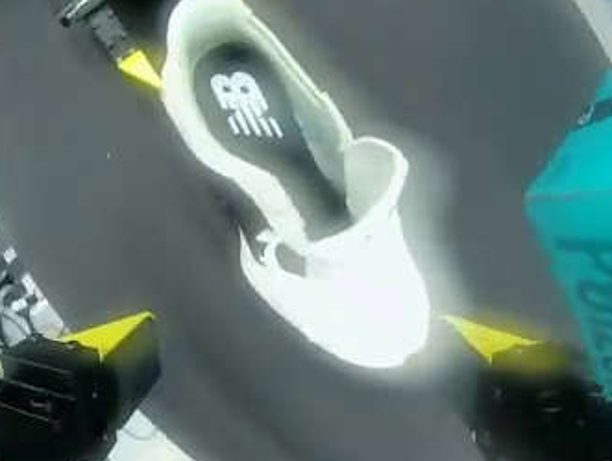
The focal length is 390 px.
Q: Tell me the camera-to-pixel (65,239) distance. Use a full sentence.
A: From where the picture was taken, pixel (65,239) is about 27.3 centimetres away.
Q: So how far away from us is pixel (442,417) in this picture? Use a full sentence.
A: The distance from the camera to pixel (442,417) is 35.5 centimetres.
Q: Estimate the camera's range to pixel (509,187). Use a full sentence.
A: From the viewpoint of this photo, pixel (509,187) is 35.6 centimetres away.
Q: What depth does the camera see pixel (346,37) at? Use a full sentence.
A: The range from the camera to pixel (346,37) is 31.3 centimetres.
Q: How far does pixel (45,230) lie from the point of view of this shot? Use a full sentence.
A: In this image, the depth of pixel (45,230) is roughly 26.9 centimetres.
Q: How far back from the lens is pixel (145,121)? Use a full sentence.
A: The estimated depth of pixel (145,121) from the camera is 28.2 centimetres.
